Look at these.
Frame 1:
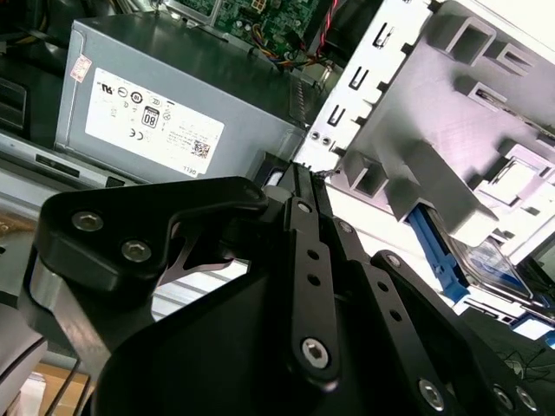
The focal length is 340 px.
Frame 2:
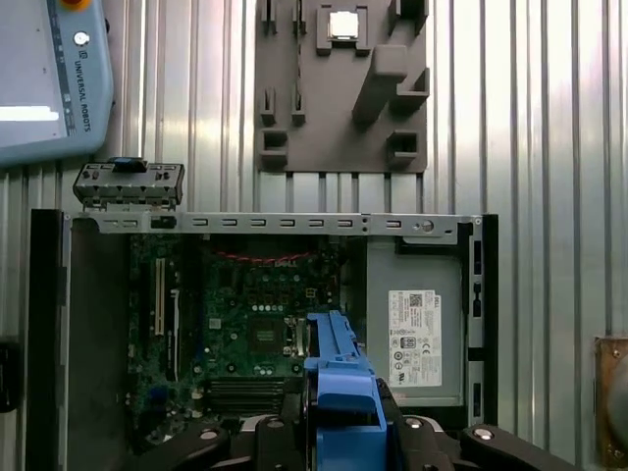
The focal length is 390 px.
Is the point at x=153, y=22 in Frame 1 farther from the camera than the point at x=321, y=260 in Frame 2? no
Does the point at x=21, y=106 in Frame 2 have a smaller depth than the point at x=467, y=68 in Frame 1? no
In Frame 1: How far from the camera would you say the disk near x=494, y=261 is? 0.326 m
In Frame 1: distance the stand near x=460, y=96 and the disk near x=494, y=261 0.164 m
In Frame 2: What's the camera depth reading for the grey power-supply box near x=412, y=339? 0.312 m
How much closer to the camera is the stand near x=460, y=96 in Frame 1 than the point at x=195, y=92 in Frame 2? 0.130 m
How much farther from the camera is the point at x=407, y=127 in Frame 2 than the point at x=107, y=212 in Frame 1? 0.388 m
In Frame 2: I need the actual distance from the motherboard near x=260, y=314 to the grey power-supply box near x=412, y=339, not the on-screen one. 0.196 m
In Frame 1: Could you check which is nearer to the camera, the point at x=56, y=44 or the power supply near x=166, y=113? the power supply near x=166, y=113
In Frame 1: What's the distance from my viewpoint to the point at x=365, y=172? 0.344 m
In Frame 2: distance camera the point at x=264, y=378 0.447 m
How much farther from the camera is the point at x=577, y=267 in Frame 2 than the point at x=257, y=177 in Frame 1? 0.266 m
